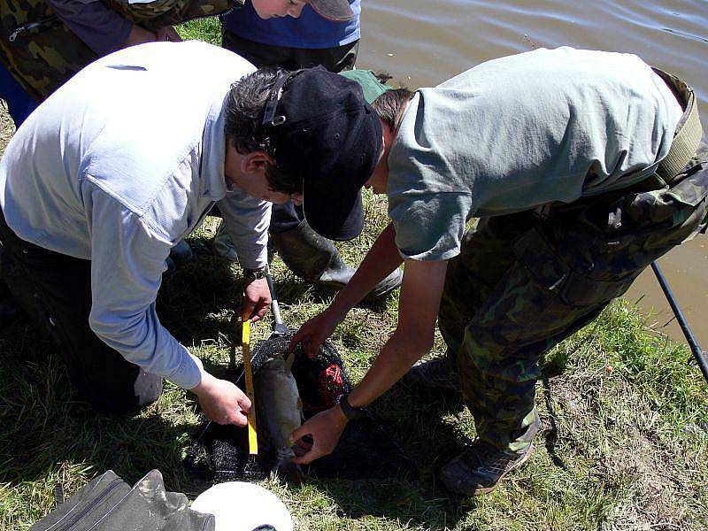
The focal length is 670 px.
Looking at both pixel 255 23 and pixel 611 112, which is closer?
pixel 611 112

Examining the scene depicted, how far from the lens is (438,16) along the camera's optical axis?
7465 millimetres

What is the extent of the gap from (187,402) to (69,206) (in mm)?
1140

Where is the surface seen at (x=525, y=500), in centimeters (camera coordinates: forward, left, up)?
(295, -76, -104)

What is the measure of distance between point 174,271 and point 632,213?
7.64 ft

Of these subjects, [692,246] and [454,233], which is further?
[692,246]

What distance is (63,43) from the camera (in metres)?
2.99

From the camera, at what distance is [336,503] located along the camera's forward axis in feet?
9.05

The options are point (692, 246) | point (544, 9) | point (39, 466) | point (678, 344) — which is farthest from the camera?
point (544, 9)

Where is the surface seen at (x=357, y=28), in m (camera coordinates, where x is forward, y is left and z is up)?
(3.75, -0.02, 1.33)

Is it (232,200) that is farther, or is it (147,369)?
(232,200)

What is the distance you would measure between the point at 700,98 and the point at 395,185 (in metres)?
5.43

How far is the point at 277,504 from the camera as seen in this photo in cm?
239

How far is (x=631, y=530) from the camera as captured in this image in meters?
2.89

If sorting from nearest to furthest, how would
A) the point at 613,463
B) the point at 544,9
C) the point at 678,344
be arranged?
the point at 613,463
the point at 678,344
the point at 544,9

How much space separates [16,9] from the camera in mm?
2887

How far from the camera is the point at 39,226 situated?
8.11ft

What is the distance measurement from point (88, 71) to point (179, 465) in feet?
5.23

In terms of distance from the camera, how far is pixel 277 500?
2.42m

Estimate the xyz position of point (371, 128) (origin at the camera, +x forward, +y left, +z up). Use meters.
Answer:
(1.90, -0.05, 0.39)

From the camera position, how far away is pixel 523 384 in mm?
2693

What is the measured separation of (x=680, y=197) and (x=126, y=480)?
7.70 feet

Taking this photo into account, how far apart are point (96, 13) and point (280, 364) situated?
5.68 ft
